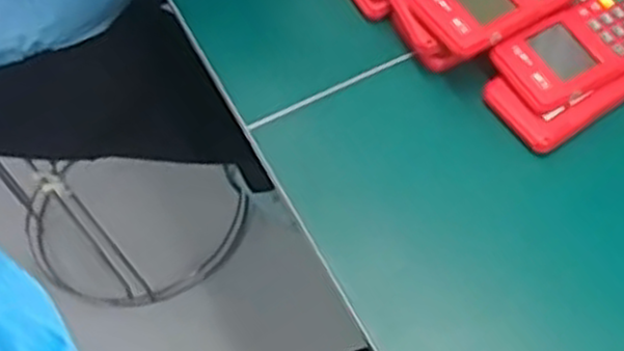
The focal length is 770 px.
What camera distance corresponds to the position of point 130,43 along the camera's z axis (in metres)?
0.81

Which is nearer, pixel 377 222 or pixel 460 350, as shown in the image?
pixel 460 350

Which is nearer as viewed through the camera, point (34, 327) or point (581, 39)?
point (34, 327)

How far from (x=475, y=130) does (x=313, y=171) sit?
12.1 cm

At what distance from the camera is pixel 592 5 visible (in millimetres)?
559

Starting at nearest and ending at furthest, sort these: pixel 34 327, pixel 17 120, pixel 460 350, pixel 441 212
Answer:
pixel 34 327 < pixel 460 350 < pixel 441 212 < pixel 17 120

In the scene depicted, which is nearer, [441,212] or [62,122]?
[441,212]

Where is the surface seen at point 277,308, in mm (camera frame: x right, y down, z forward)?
(-48, 211, 1278)

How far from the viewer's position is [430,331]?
495 millimetres

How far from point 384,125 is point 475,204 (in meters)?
0.09

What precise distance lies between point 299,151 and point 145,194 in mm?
1025

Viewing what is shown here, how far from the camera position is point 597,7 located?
0.56 metres

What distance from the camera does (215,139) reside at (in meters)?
0.87

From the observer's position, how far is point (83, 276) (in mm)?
1255

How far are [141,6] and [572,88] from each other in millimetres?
441

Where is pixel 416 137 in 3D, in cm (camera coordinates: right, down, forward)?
(7.8, -2.8, 56.2)

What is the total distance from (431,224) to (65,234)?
2.704 ft

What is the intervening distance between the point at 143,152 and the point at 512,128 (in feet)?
1.55

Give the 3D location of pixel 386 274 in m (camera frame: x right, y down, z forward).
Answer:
(0.052, 0.066, 0.520)

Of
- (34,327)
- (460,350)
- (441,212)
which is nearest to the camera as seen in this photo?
(34,327)

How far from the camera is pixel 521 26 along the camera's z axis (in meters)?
0.54

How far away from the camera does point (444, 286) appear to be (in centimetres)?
51.0

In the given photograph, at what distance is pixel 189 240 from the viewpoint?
1582 millimetres
